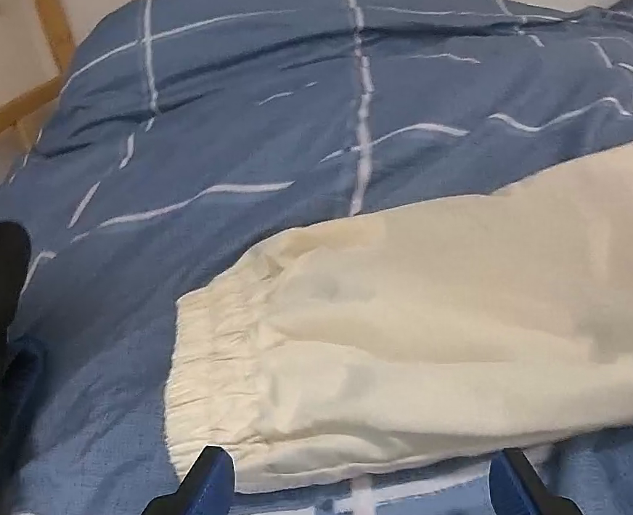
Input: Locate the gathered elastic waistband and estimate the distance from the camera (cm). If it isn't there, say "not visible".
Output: x=213, y=353, 17.6 cm
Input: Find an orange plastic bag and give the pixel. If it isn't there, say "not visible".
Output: not visible
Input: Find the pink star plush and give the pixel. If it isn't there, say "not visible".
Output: not visible
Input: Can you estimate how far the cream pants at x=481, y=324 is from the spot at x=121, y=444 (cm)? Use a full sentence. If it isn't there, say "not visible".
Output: A straight line from the spot at x=121, y=444 to the cream pants at x=481, y=324 would be 17.7 cm long.
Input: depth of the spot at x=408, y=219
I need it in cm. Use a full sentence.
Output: The camera sees the spot at x=408, y=219 at a depth of 24.7 cm.
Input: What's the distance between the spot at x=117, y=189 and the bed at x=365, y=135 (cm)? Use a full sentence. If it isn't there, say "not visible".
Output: The distance separating the spot at x=117, y=189 and the bed at x=365, y=135 is roughly 27.2 cm.
